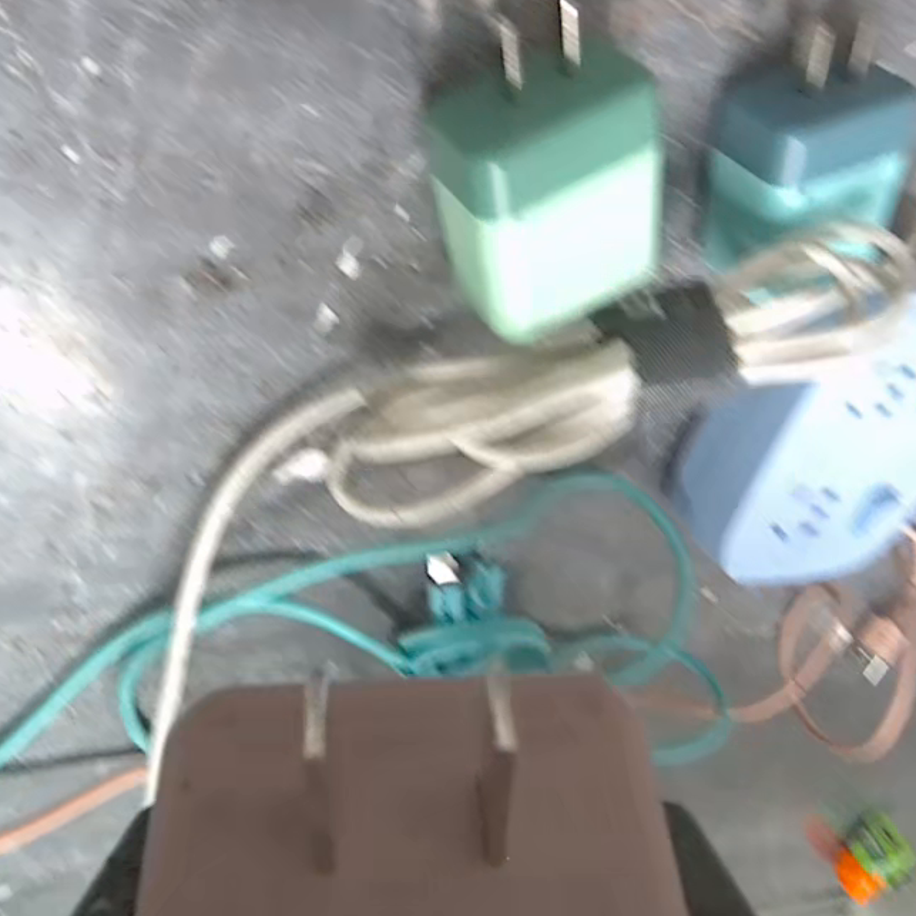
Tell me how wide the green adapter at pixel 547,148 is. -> 1.8 inches
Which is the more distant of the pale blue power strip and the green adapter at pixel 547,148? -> the pale blue power strip
